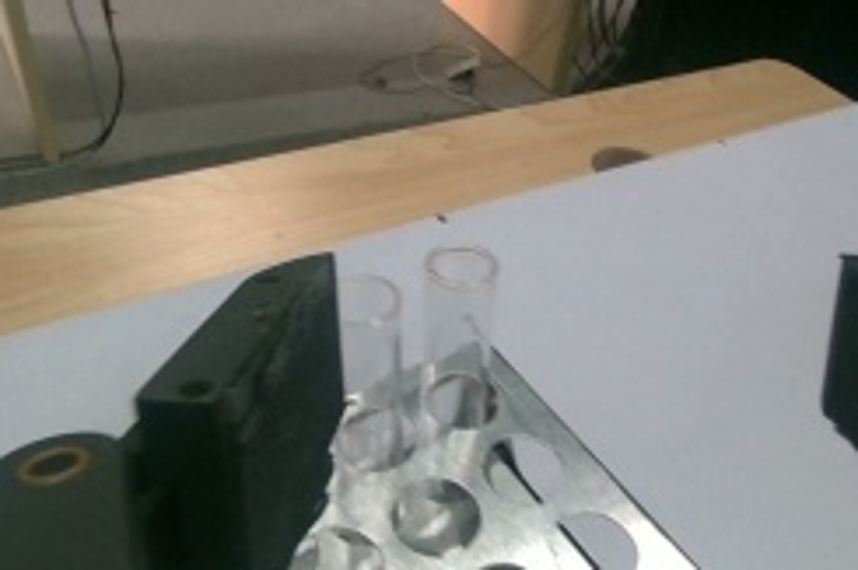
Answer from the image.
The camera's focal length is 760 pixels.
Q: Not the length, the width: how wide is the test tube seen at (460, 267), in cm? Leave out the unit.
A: 1.4
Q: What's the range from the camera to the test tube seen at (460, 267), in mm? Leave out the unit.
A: 158
